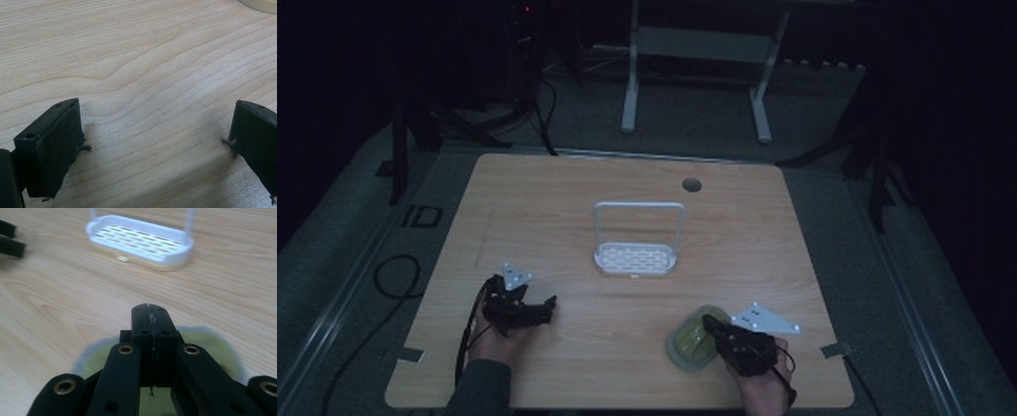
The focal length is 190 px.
what is distance of the white slotted rack near x=140, y=241 to the camera 286 millimeters
what depth is pixel x=207, y=236 at 301 millimeters
When you look at this photo, can you tell me which of the two, pixel x=257, y=311 or pixel x=264, y=277, is positioned farther away from the camera that took it? pixel x=264, y=277
